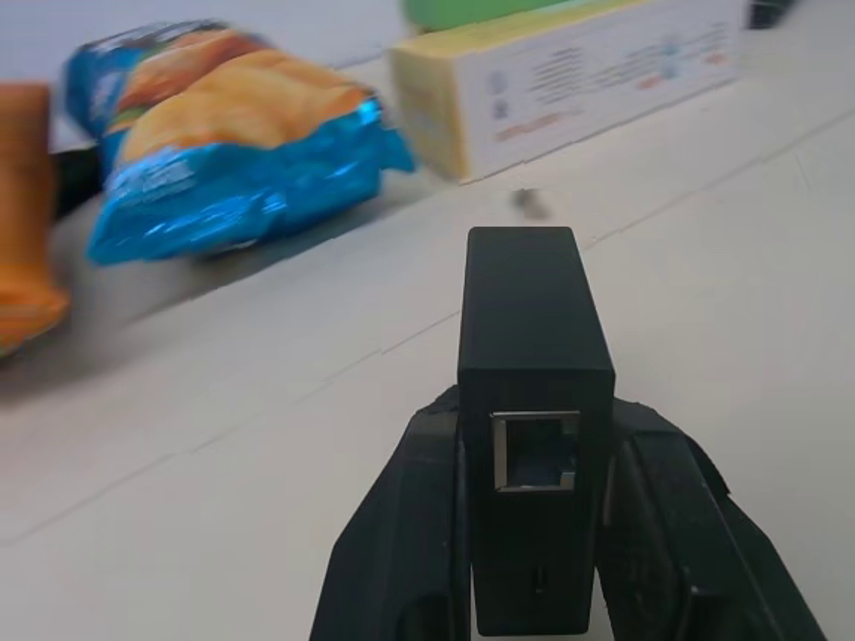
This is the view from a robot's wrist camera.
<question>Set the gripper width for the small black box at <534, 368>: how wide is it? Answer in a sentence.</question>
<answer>A grasp on the small black box at <534, 368> requires a jaw opening of about 19 mm.</answer>
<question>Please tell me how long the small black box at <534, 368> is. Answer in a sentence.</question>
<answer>From one end to the other, the small black box at <534, 368> is roughly 67 mm.</answer>
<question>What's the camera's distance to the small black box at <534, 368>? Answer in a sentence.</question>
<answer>The camera is separated from the small black box at <534, 368> by 72 mm.</answer>
